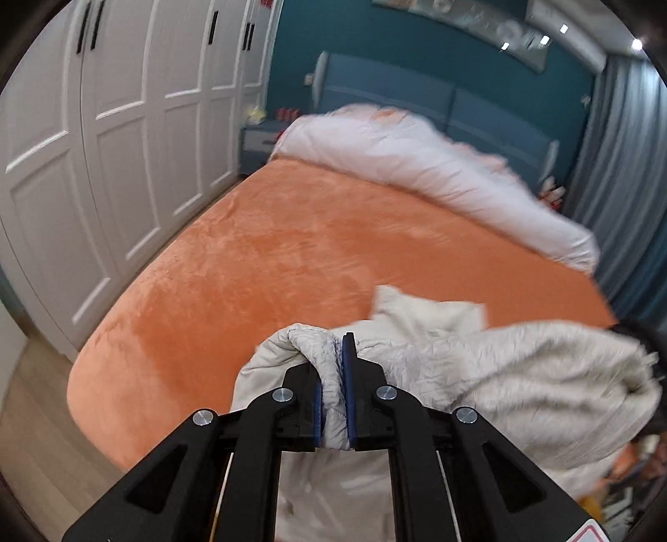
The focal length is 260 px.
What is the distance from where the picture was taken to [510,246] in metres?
0.840

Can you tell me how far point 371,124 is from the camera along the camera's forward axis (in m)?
0.922

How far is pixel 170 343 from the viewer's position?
12.91 inches

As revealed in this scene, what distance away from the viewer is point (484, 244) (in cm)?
78.4

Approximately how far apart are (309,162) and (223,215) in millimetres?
524

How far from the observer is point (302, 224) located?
0.635m

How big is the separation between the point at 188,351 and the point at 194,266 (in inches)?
7.52

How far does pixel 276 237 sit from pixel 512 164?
1868 millimetres

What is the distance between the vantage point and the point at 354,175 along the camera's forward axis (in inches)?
38.24

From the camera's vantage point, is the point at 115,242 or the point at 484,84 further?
the point at 484,84

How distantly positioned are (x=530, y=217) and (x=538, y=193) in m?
1.196

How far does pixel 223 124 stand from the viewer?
4.325 feet

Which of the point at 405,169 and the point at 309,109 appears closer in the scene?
the point at 405,169

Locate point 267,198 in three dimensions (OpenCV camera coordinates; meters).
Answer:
(-0.196, -0.236, 0.703)

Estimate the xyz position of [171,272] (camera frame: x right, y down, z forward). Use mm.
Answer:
(-318, -14, 428)

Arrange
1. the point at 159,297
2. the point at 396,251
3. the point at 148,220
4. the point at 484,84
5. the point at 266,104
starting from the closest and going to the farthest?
1. the point at 159,297
2. the point at 396,251
3. the point at 148,220
4. the point at 484,84
5. the point at 266,104

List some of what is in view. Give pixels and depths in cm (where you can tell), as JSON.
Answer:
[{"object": "orange bed", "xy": [292, 250], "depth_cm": 54.8}, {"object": "white jacket", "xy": [521, 375]}]

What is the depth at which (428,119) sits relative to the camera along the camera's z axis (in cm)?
144.5
